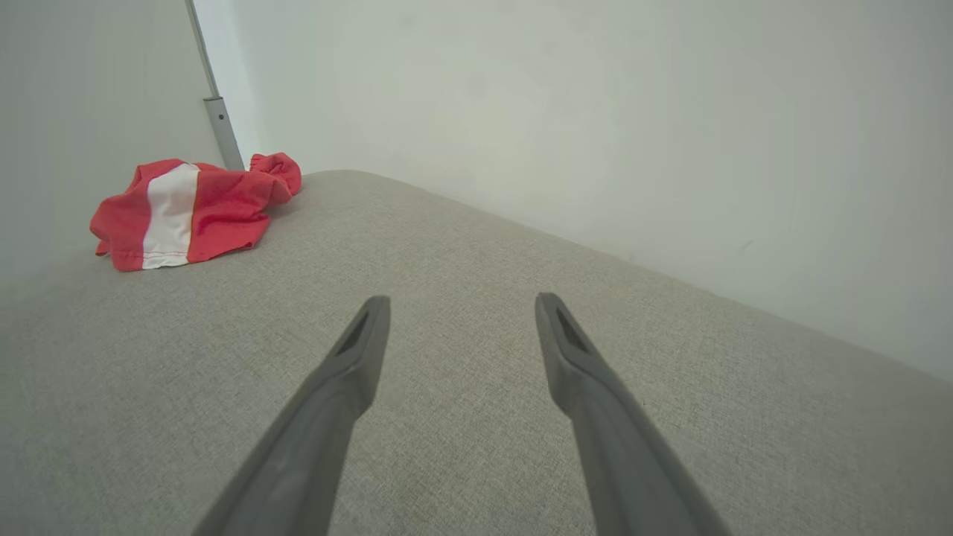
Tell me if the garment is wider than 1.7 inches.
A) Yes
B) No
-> A
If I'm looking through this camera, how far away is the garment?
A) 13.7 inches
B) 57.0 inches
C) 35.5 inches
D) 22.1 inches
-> A
